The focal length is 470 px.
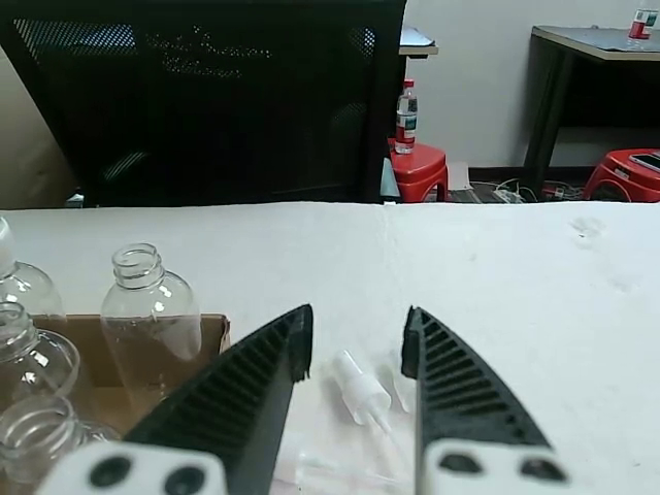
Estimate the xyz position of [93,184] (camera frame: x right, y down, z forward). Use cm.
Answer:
(-29.6, -7.5, 60.0)

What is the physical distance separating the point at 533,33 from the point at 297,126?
1292mm

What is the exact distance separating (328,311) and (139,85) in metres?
0.36

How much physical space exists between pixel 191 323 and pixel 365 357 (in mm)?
126

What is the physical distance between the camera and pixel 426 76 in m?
1.57

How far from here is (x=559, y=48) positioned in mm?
1446

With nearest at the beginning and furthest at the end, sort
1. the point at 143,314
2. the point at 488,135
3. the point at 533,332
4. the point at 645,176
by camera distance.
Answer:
the point at 143,314 < the point at 533,332 < the point at 645,176 < the point at 488,135

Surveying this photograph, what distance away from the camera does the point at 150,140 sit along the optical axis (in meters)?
0.57

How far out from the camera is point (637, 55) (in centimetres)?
117.4

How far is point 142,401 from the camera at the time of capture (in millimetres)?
222

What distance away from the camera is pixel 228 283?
0.36m

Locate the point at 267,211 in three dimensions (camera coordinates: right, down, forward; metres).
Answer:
(-0.057, -0.030, 0.461)

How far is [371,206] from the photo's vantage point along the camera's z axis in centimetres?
46.4

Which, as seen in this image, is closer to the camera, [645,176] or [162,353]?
[162,353]

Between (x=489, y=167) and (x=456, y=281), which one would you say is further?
(x=489, y=167)

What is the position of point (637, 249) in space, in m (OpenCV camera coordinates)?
(0.264, 0.006, 0.396)

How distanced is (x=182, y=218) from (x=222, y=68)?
179mm

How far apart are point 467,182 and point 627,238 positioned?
1.30 meters

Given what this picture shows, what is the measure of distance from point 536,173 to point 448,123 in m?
0.35

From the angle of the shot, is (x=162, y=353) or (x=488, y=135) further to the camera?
(x=488, y=135)

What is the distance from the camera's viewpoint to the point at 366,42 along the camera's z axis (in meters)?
0.50

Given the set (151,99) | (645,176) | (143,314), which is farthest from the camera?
(645,176)

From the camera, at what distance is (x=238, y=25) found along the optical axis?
479 mm
